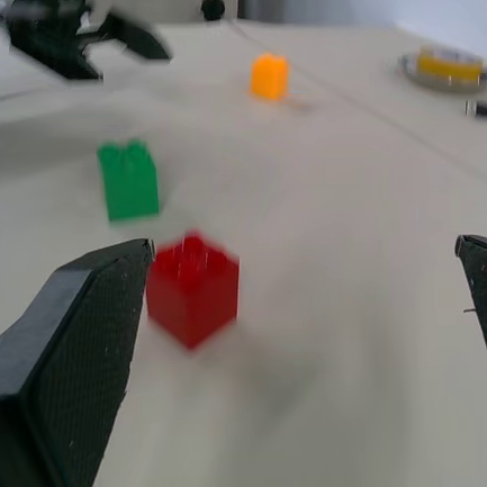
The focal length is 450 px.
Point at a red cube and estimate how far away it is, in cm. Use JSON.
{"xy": [192, 283], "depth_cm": 18.6}
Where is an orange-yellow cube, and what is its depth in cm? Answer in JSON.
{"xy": [269, 73], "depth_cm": 49.1}
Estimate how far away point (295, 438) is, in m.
0.173
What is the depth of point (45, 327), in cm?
6.3
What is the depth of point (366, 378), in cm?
20.0
